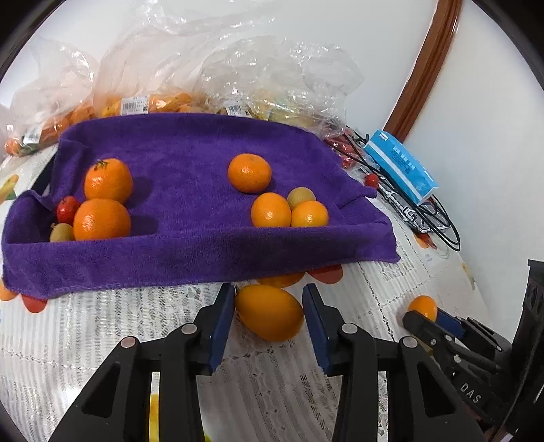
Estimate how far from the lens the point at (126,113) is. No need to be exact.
Measured from the camera, the point at (126,113) is 226 mm away.

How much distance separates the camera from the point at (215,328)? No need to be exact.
The range from the camera to the point at (215,328) is 77 mm.

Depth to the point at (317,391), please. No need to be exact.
The distance between the lens and the point at (317,391) is 104 mm.

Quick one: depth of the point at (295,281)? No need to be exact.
From the lens, the point at (295,281) is about 157 mm away.

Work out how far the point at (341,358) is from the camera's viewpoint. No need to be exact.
The z-distance from the camera to the point at (341,358) is 64 mm.

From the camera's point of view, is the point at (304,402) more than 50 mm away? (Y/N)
Y.

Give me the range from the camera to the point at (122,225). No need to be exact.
The z-distance from the camera to the point at (122,225) is 106 mm.

